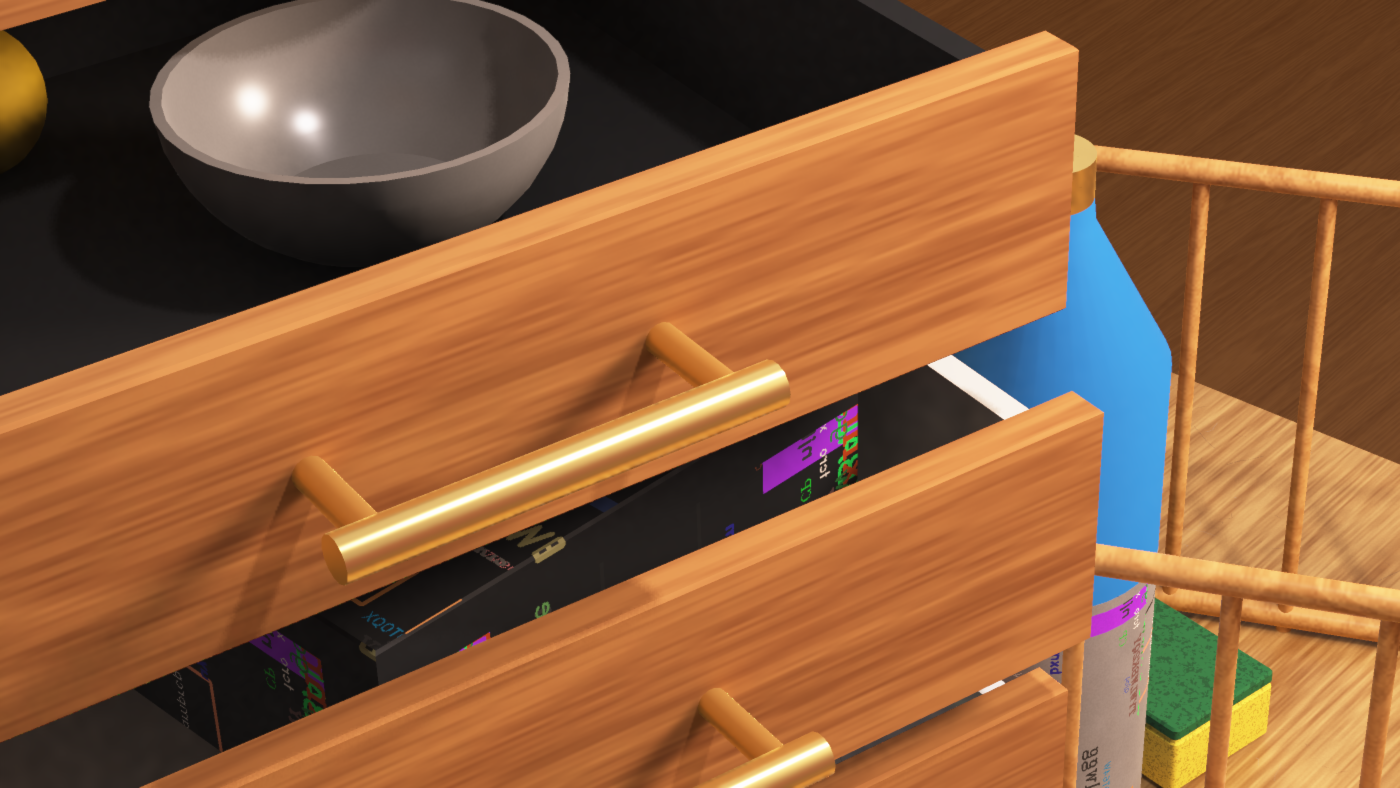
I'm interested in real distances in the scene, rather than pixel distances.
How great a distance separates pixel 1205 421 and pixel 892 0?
26.62 inches

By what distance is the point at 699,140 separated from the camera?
78.6 cm

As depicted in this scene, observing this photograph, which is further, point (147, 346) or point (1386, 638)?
point (1386, 638)

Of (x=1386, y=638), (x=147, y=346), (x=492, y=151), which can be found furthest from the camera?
(x=1386, y=638)

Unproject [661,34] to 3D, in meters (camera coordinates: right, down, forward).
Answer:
(-0.011, -0.102, 0.815)

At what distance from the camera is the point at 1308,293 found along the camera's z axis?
3.25 metres

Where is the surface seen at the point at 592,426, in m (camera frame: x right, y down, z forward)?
(-0.024, 0.007, 0.638)

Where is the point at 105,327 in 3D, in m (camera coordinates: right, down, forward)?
(-0.147, -0.016, 0.714)

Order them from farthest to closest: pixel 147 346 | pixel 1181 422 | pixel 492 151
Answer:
1. pixel 1181 422
2. pixel 492 151
3. pixel 147 346

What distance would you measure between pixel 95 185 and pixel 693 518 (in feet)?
0.64

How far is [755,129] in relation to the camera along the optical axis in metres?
0.79

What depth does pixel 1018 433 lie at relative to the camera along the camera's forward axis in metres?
0.70

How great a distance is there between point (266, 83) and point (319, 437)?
201mm

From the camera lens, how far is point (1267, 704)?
1162mm

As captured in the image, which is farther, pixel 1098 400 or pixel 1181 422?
pixel 1181 422

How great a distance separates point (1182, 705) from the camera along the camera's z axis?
113.8 cm

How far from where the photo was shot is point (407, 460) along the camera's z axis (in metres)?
0.61

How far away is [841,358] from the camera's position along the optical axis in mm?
673

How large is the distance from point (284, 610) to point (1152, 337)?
0.44 metres

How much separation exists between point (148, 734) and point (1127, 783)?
0.45 meters

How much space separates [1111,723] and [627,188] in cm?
47.0

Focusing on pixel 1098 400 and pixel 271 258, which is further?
pixel 1098 400

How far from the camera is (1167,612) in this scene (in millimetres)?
1188
